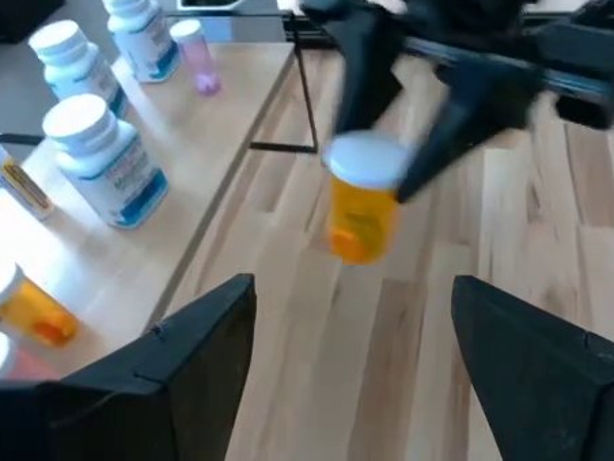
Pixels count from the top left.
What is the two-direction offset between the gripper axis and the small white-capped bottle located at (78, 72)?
You'd move 21.5 centimeters to the left and 4.7 centimeters up.
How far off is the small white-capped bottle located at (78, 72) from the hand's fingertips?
The gap is 36.0 centimeters.
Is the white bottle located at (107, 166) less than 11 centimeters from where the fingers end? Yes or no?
no
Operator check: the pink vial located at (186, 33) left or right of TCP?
Left.
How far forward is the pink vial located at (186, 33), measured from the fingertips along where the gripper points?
Something like 30.3 centimeters.
